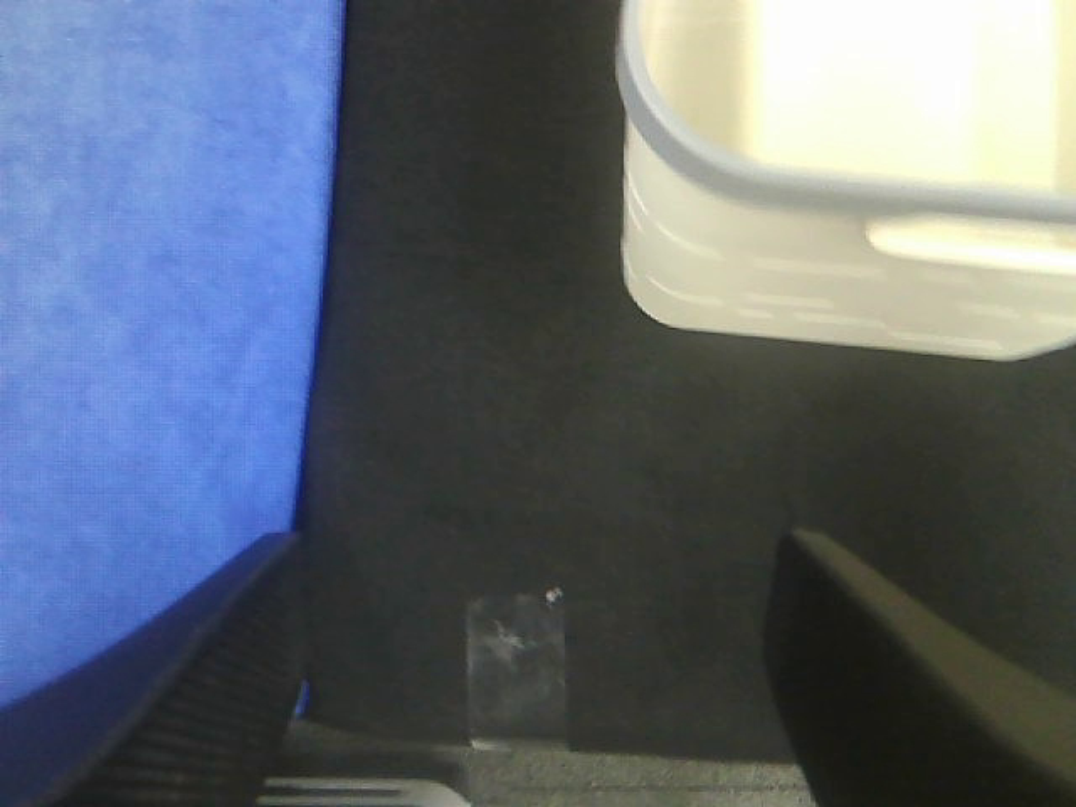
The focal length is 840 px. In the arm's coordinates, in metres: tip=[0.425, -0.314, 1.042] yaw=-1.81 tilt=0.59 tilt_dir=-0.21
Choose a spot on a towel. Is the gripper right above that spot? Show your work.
Towel: pixel (153, 303)
Where the gripper would land: (533, 575)
Error right in the image ≈ -0.196 m
Error up in the image ≈ 0.136 m
Image right, in the arm's axes = (cos(yaw), sin(yaw)) = (cos(-1.81), sin(-1.81)) = (-0.237, -0.972)
Image up, in the arm's axes = (-sin(yaw), cos(yaw)) = (0.972, -0.237)
Move = error right × image right + error up × image up = -0.196 × (-0.237, -0.972) + 0.136 × (0.972, -0.237) = (0.179, 0.158) m
Target = tip + move = (0.425, -0.314) + (0.179, 0.158) = (0.604, -0.156) m
Length of the move = √(0.179² + 0.158²) = 0.239 m
Lined up (within 0.02 m)? 0.239 ≥ 0.02, so no
